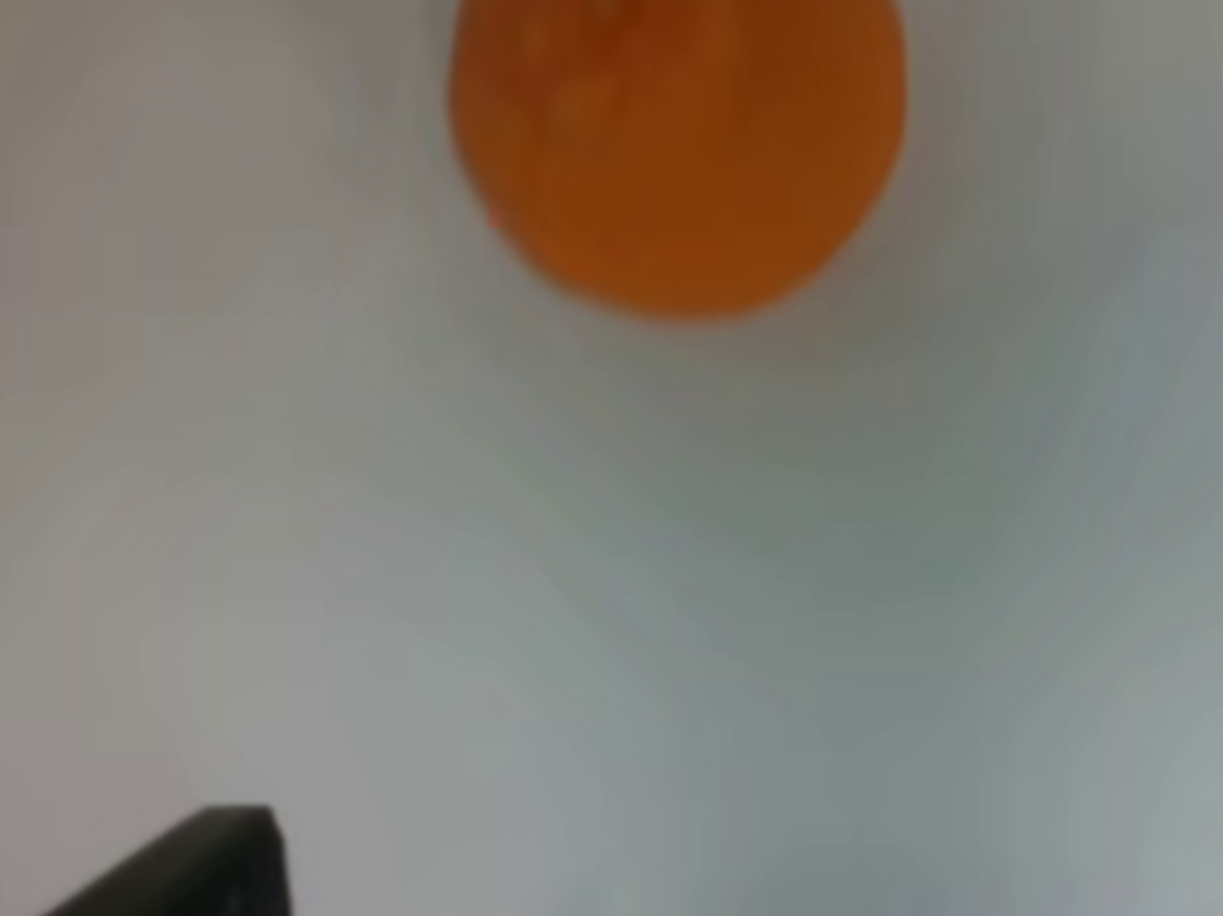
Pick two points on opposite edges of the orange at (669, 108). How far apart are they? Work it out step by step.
True size ≈ 9.0 cm
Edge pixels: (451, 108), (904, 108)
Size in pixels = 904 − 451 = 453 px
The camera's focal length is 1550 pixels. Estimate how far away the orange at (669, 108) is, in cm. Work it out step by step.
Distance = focal length × true size ÷ size in pixels = 1550 × 9.0 ÷ 453 = 30.8 cm
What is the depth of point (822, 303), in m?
0.338
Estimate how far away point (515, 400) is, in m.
0.340
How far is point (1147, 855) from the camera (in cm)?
34.5
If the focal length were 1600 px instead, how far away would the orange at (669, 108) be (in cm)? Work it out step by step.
Distance = focal length × true size ÷ size in pixels = 1600 × 9.0 ÷ 453 = 31.8 cm
